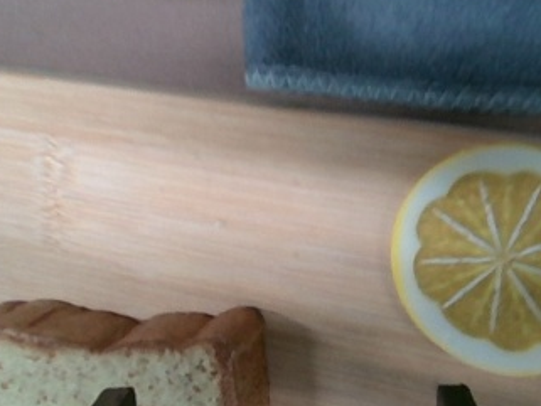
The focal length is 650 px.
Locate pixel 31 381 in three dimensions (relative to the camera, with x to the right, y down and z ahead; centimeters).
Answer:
(-7.2, 5.4, 20.6)

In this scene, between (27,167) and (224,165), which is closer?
(224,165)

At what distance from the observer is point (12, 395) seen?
0.21 m

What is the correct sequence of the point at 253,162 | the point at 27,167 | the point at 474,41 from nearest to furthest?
the point at 474,41 → the point at 253,162 → the point at 27,167

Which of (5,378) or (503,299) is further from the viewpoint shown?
(5,378)

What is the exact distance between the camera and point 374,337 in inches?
6.99

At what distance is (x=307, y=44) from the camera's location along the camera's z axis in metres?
0.17

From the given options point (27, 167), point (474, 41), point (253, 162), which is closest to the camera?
point (474, 41)

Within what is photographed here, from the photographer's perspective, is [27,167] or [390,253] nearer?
[390,253]

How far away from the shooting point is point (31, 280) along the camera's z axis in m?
0.22

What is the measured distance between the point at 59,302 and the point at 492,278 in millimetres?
136

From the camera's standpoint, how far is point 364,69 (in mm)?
166

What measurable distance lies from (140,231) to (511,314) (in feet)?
0.35

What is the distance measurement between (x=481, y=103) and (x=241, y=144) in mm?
64

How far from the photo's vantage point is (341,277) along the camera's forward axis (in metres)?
0.18

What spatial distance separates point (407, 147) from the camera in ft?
0.53

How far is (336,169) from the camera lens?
0.556ft

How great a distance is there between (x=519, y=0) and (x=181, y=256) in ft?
0.38

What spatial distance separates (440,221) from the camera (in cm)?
15.9

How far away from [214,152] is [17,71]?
0.237 ft

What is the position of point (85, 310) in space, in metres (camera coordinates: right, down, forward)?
(-0.058, 0.034, 0.213)

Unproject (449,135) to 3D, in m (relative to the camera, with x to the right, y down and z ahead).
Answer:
(0.044, -0.017, 0.157)

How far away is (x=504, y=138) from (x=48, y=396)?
0.15 metres
